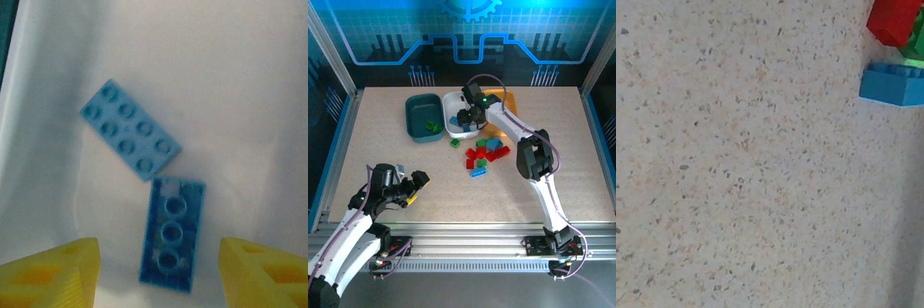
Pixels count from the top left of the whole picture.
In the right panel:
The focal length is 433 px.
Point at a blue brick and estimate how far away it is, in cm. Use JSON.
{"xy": [901, 83], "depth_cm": 26.9}
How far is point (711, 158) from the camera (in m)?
0.20
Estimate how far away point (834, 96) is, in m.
0.27
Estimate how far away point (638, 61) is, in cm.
16.1
